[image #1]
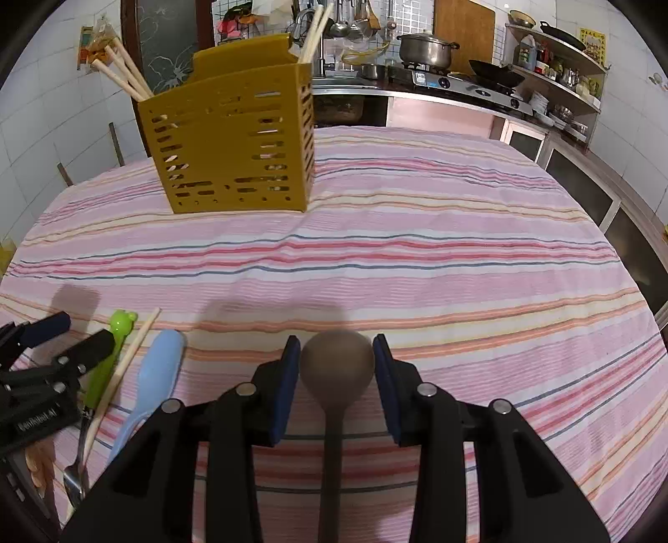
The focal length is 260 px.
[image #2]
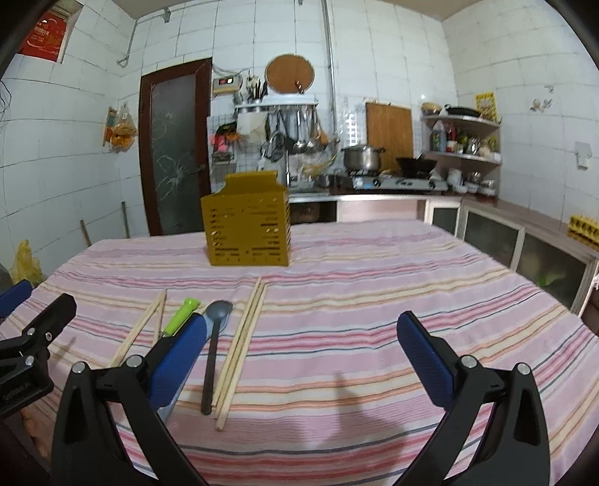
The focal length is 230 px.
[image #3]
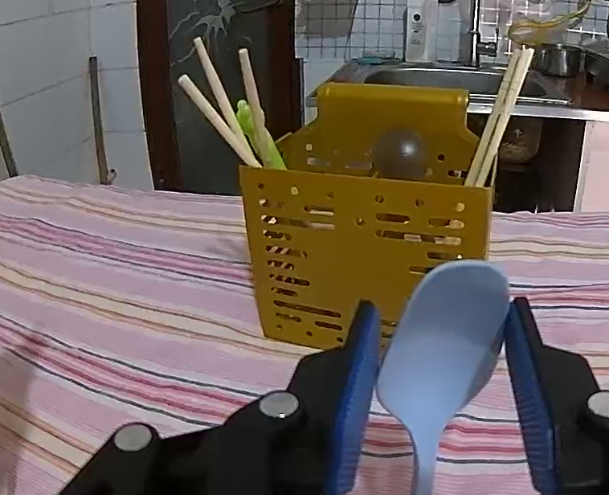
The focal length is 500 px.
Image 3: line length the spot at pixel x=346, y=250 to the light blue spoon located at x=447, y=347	18cm
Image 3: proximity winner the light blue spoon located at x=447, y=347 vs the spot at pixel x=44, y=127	the light blue spoon located at x=447, y=347
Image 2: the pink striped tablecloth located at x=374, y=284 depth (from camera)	32cm
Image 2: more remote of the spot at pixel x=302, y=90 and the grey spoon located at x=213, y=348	the spot at pixel x=302, y=90
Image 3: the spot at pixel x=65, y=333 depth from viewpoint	35cm
